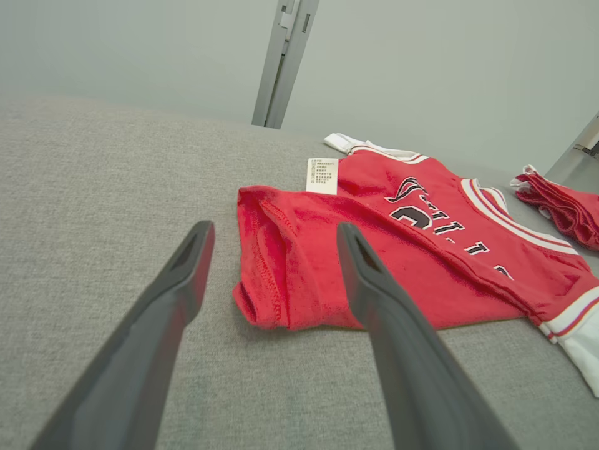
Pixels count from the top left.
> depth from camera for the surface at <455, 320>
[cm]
around 22.8 cm
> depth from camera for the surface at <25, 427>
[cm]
around 11.3 cm
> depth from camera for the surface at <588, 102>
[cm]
around 93.4 cm
